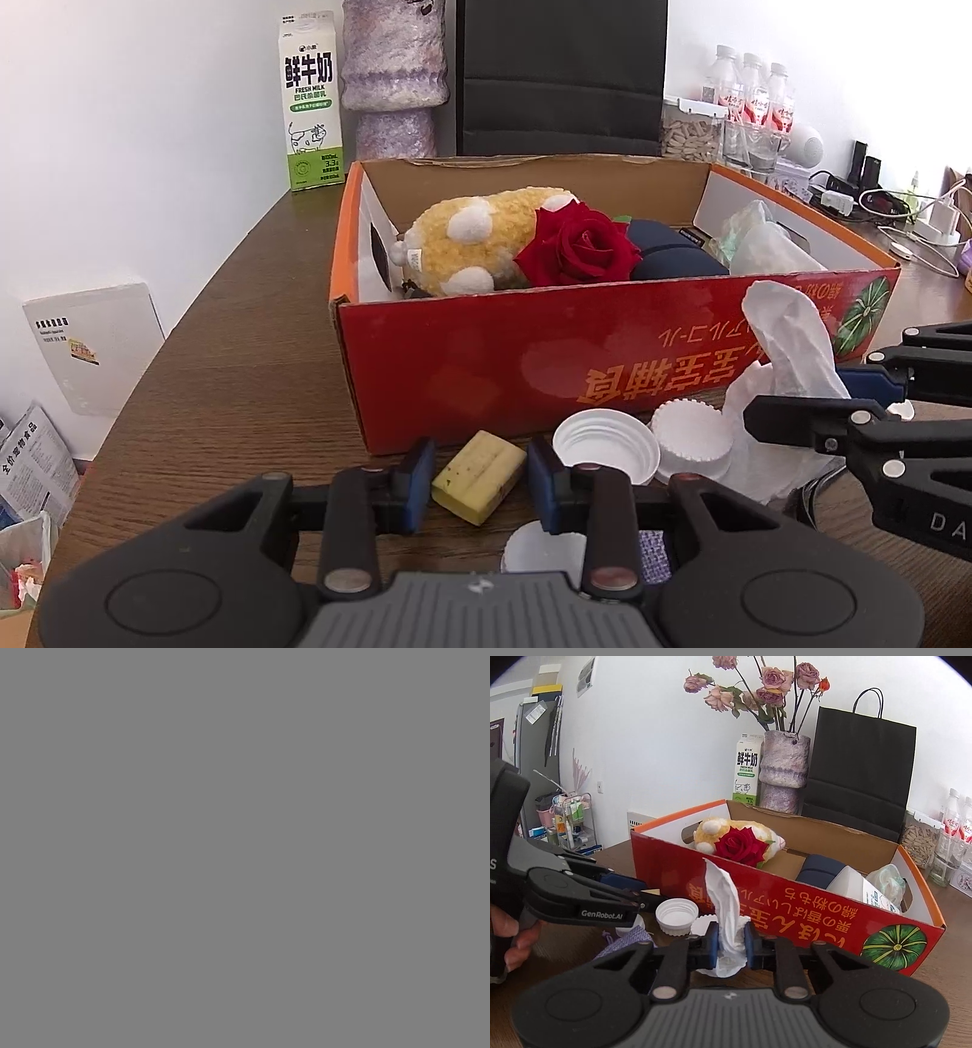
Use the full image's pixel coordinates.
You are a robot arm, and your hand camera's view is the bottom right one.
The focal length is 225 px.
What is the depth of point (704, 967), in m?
0.09
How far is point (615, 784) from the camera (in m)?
1.15
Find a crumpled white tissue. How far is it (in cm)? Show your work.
Position in the image: (726, 912)
Edges: (723, 977), (728, 872)
Span in the image = √((728 − 723)² + (977 − 872)²) = 105 px
Physical span ≈ 6.1 cm
Distance from the camera = focal length × physical span / span in the image = 225 × 6.1 / 105 = 13.1 cm
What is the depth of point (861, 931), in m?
0.15
